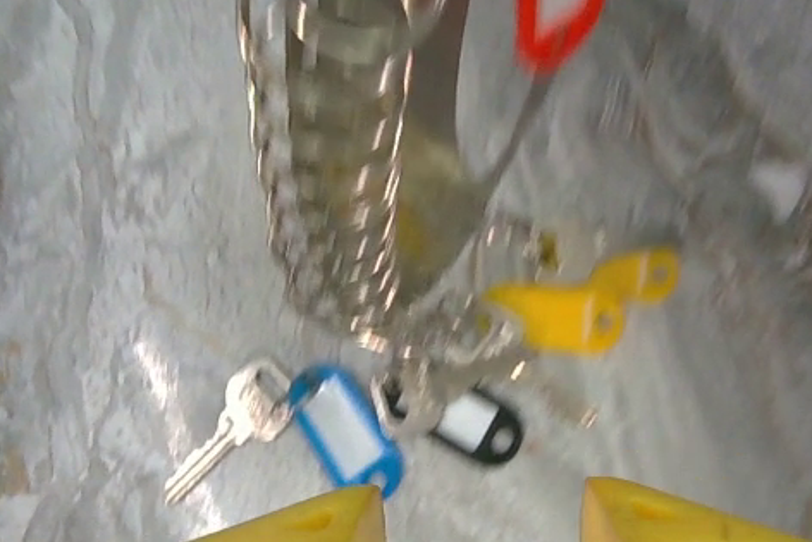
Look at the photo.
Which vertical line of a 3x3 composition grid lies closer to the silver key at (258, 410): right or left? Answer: left
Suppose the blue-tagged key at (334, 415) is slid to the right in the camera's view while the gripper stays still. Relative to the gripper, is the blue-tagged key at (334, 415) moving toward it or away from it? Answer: toward it
